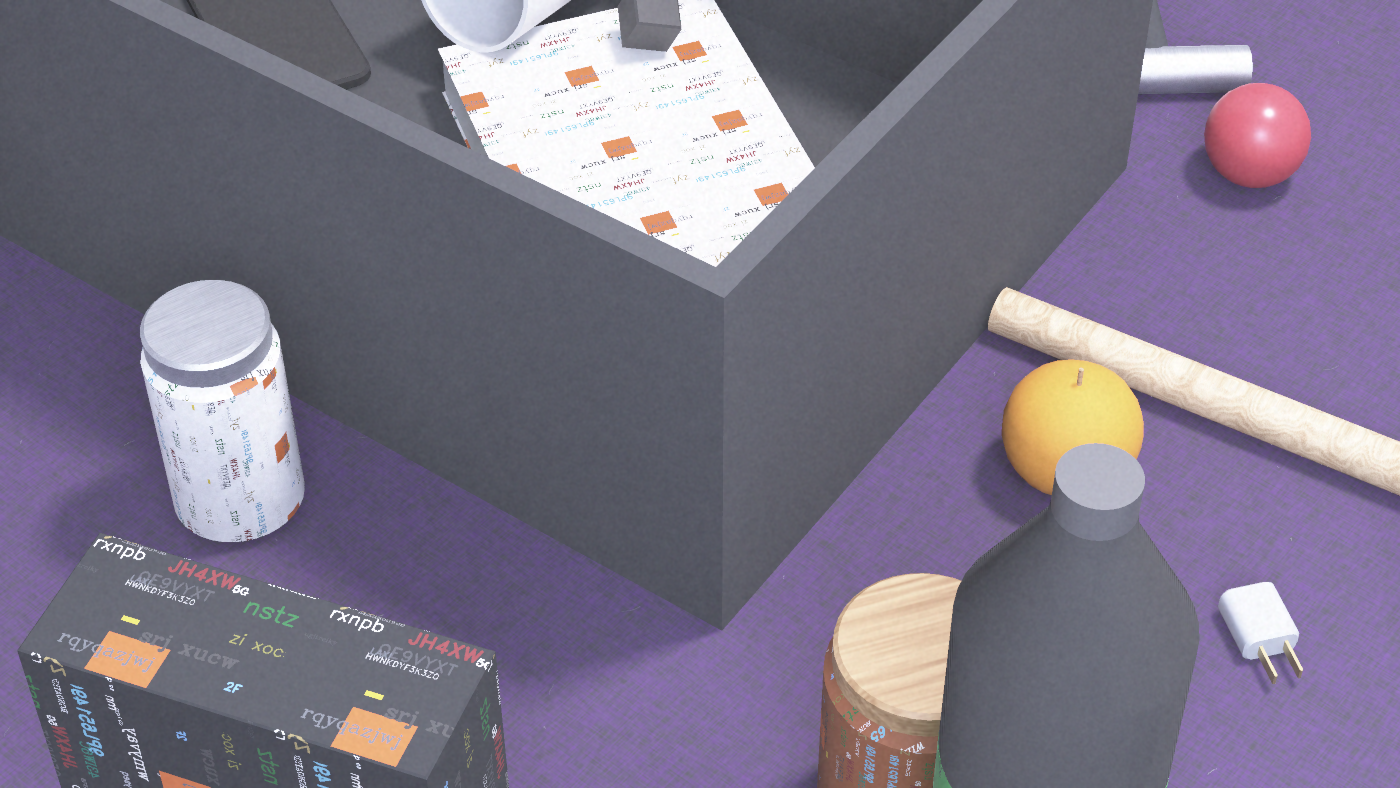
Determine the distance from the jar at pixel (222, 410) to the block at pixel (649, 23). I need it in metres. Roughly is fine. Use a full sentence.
From the jar at pixel (222, 410) to the block at pixel (649, 23) it is 0.4 metres.

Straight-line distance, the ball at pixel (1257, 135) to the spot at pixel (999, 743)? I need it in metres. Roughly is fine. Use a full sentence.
Going straight from the ball at pixel (1257, 135) to the spot at pixel (999, 743) covers 0.6 metres.

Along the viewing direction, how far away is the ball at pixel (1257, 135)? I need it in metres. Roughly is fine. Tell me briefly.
The ball at pixel (1257, 135) sits 1.4 metres from the camera.

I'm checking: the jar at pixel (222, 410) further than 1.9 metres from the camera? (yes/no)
No

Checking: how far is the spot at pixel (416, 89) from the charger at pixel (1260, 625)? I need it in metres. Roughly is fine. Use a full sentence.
The direct distance between the spot at pixel (416, 89) and the charger at pixel (1260, 625) works out to 0.6 metres.

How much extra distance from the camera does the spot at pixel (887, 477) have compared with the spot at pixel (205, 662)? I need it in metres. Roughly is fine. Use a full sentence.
Relative to the camera, the spot at pixel (887, 477) is deeper than the spot at pixel (205, 662) by 0.4 metres.

